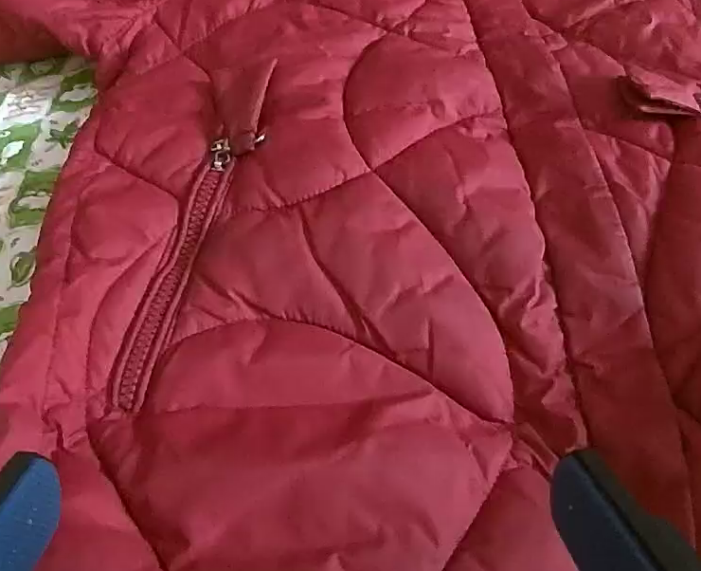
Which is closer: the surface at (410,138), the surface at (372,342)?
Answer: From the camera's viewpoint, the closer of the surface at (410,138) and the surface at (372,342) is the surface at (372,342).
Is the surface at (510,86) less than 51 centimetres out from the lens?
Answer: Yes
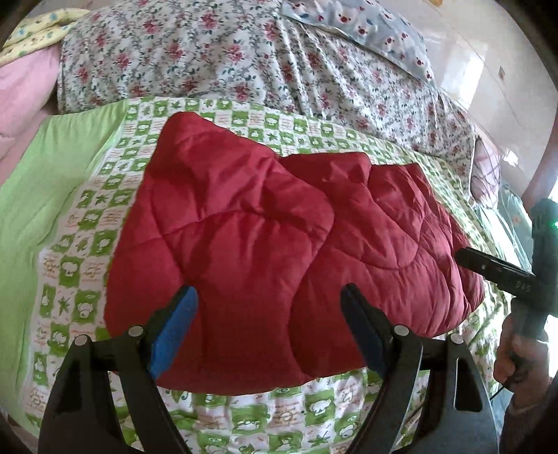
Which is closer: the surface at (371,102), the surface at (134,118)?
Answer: From the camera's viewpoint, the closer of the surface at (371,102) and the surface at (134,118) is the surface at (134,118).
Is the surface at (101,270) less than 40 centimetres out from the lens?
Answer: Yes
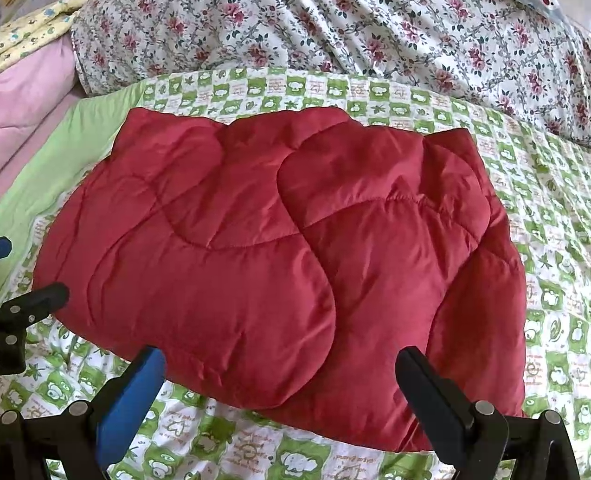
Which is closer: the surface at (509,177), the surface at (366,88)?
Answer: From the camera's viewpoint, the closer of the surface at (509,177) and the surface at (366,88) is the surface at (509,177).
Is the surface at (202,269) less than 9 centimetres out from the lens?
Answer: No
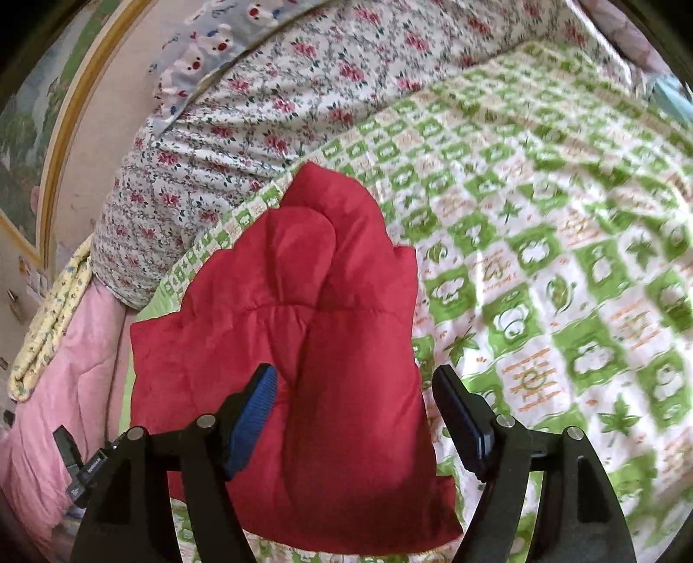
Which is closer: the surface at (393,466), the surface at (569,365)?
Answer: From the camera's viewpoint, the closer of the surface at (393,466) and the surface at (569,365) is the surface at (393,466).
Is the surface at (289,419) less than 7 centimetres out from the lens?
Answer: No
